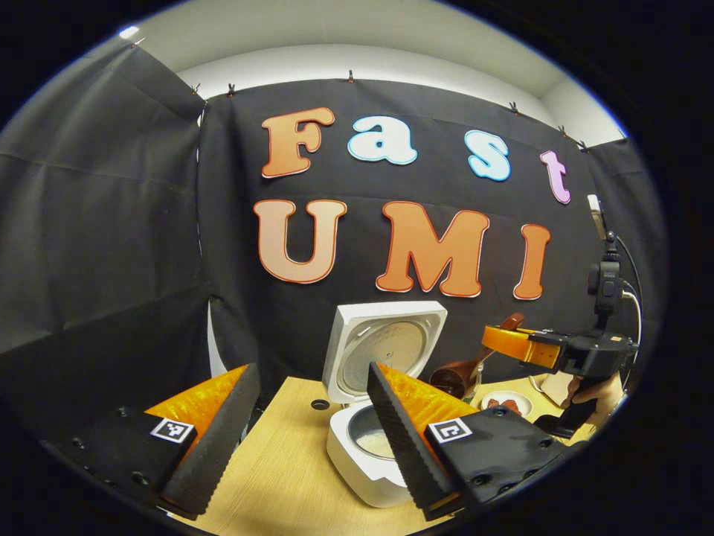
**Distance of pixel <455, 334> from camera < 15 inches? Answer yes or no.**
no

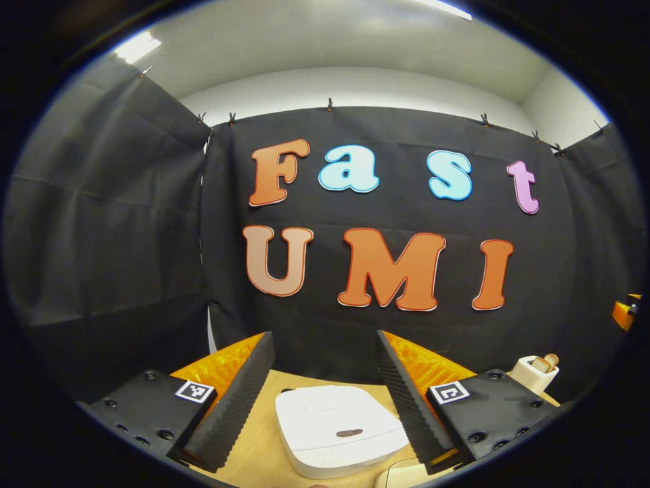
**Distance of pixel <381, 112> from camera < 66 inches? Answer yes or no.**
yes

